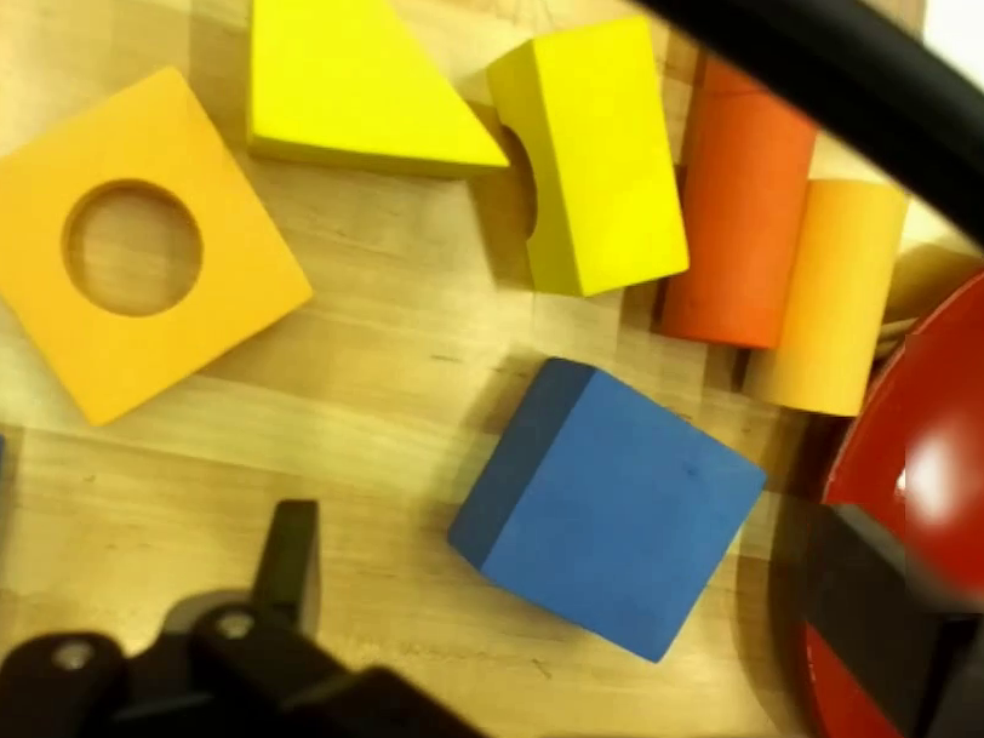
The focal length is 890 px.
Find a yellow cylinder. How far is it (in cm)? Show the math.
Location: (806, 373)
Endpoints: (799, 407), (856, 181)
Size in pixels = sqrt((856 - 799)^2 + (407 - 181)^2) = 233 px
Real size: about 7.6 cm
Distance = focal length * real size / size in pixels = 890 * 7.6 / 233 = 29.0 cm
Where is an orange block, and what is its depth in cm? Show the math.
Location: (143, 141)
Endpoints: (54, 130), (200, 366)
Size in pixels = sqrt((200 - 54)^2 + (366 - 130)^2) = 278 px
Real size: about 7.4 cm
Distance = focal length * real size / size in pixels = 890 * 7.4 / 278 = 23.7 cm
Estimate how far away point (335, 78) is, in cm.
24.3
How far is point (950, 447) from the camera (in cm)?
36.6
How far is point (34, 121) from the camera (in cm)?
25.8
